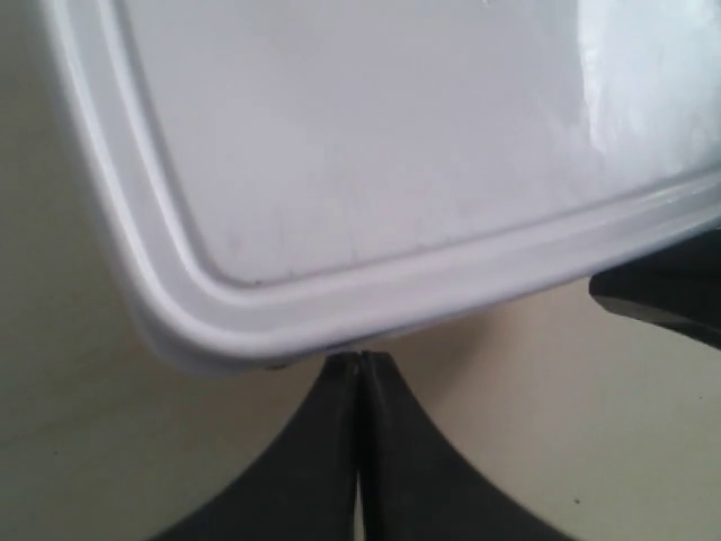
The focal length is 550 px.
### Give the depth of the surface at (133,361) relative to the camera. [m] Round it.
The depth is 0.16 m.

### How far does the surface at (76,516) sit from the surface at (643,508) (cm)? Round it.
They're about 19 cm apart.

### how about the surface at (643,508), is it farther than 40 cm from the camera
No.

